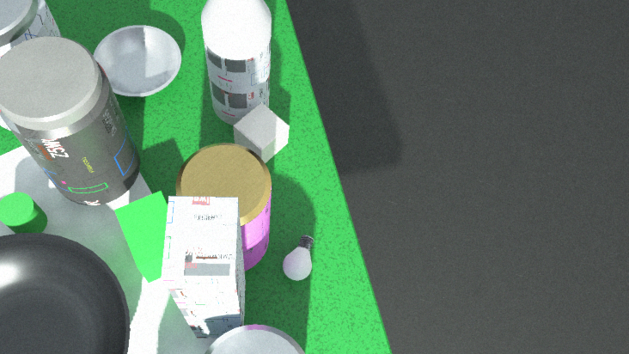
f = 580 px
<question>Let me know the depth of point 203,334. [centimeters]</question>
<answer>46</answer>
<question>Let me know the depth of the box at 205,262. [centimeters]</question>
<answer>30</answer>
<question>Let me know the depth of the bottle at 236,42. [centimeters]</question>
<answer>44</answer>
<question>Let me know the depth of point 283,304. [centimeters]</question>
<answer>49</answer>
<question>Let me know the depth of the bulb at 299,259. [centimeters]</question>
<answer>48</answer>
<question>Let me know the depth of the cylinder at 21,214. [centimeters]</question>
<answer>47</answer>
